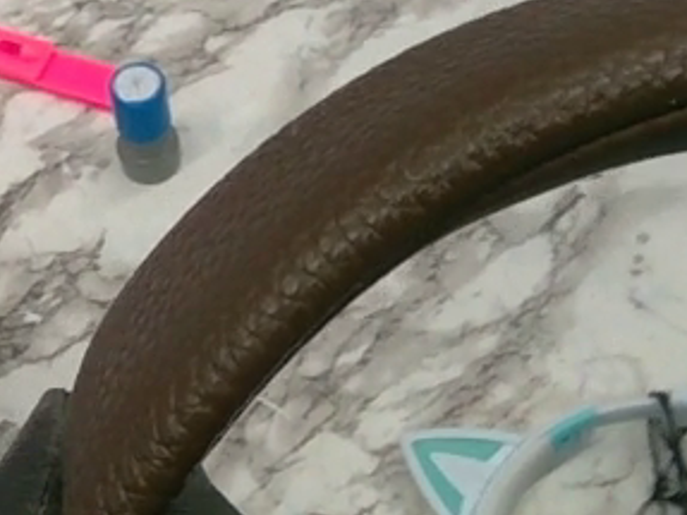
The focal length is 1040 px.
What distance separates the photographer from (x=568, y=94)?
0.269 feet

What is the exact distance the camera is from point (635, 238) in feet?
1.739

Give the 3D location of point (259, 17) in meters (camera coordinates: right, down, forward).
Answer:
(-0.049, -0.134, 0.585)

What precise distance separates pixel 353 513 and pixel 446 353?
0.089m

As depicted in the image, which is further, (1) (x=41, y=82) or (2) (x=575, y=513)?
(1) (x=41, y=82)

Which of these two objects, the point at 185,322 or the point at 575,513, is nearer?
the point at 185,322

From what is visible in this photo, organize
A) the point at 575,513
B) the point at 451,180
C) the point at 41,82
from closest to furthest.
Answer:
the point at 451,180 → the point at 575,513 → the point at 41,82

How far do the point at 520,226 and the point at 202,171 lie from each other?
161 mm

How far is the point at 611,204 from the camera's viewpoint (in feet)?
1.766

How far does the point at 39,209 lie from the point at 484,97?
18.42 inches

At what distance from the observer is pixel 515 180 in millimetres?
84

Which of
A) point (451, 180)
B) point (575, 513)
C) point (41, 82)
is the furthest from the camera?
point (41, 82)

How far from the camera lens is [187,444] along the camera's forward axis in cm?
8.4

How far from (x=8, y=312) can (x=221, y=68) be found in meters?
0.179

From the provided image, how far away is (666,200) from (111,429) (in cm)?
48.8

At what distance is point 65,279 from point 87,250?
1.9cm

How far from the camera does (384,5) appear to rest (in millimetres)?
592

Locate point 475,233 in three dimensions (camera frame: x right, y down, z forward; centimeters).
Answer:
(6.2, -1.1, 52.6)

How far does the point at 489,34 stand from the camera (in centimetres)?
9.4

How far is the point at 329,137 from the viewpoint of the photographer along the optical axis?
9.2 cm

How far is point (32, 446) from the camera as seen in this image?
11.2 centimetres

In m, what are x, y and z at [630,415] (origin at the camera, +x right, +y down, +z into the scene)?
(0.118, 0.067, 0.459)
